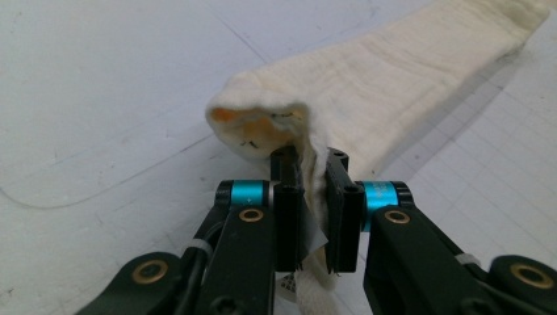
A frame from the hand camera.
Question: Depth ordering question: the point at (505,150) in front of the point at (411,251) relative to the camera?
Answer: No

Question: checking depth order, the point at (268,70) or the point at (305,113) nearer the camera?
Answer: The point at (305,113)

Question: Which is at a greater distance from the camera, the point at (243,168) or the point at (344,176)?
Answer: The point at (243,168)

